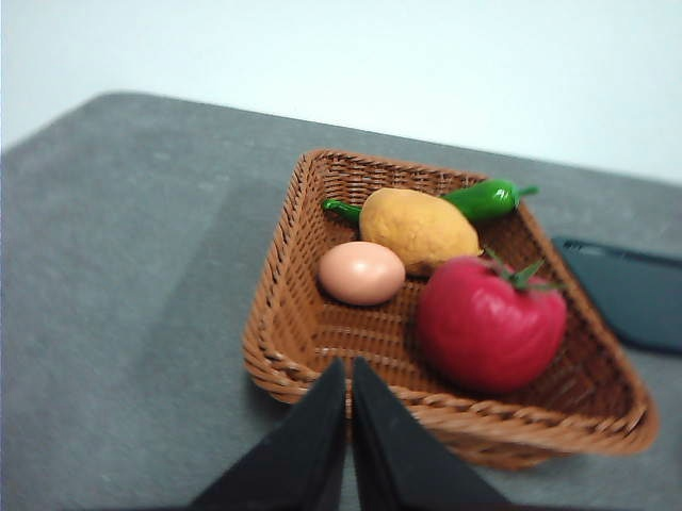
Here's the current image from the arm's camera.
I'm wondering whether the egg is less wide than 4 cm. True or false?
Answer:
false
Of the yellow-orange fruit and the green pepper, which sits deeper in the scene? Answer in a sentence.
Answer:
Out of the yellow-orange fruit and the green pepper, the one further from the camera is the green pepper.
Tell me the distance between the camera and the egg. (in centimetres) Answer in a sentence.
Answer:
The range from the camera to the egg is 31.2 cm.
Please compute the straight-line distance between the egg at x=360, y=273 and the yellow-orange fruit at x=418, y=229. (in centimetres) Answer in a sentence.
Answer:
As the crow flies, the egg to the yellow-orange fruit is 6.1 cm.
